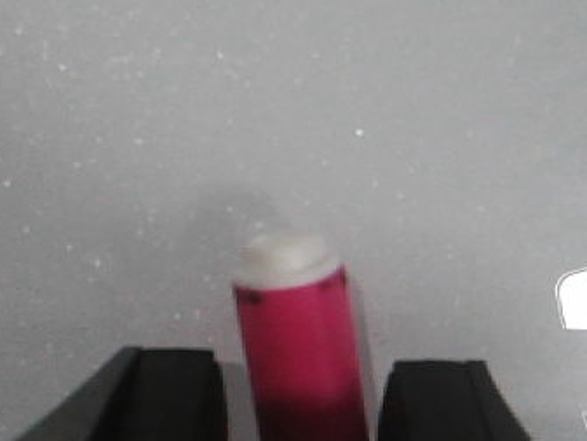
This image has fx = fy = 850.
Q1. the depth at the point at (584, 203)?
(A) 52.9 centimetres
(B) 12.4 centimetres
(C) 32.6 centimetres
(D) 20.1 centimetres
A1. (B) 12.4 centimetres

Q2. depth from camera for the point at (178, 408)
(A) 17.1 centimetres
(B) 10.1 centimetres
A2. (B) 10.1 centimetres

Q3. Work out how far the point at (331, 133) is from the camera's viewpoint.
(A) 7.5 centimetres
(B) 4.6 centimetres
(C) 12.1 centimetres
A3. (C) 12.1 centimetres

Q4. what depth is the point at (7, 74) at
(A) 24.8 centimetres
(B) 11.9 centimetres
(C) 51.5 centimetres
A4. (B) 11.9 centimetres

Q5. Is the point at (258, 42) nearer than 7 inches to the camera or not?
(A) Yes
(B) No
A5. (A) Yes

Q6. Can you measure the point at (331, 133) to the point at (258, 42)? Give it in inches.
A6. 0.6 inches

